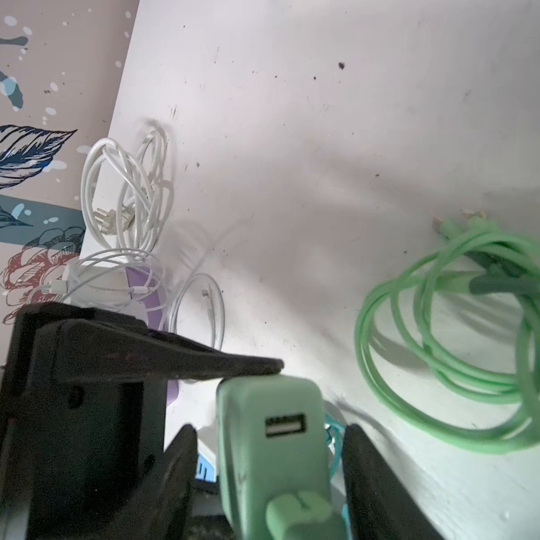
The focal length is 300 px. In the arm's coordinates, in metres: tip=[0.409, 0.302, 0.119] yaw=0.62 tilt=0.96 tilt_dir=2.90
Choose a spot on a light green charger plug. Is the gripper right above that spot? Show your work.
Light green charger plug: pixel (273, 460)
Where the gripper would land: (267, 438)
Error right in the picture ≈ 0.009 m
Error up in the picture ≈ -0.001 m
Picture right, in the arm's axes = (cos(yaw), sin(yaw)) = (cos(0.62), sin(0.62)) = (0.814, 0.581)
Picture up, in the arm's axes = (-sin(yaw), cos(yaw)) = (-0.581, 0.814)
Move = error right × picture right + error up × picture up = 0.009 × (0.814, 0.581) + (-0.001) × (-0.581, 0.814) = (0.008, 0.004) m
Target = tip + move = (0.409, 0.302) + (0.008, 0.004) = (0.417, 0.306) m
Length of the move = √(0.008² + 0.004²) = 0.009 m
Lined up (within 0.02 m)? 0.009 < 0.02, so yes
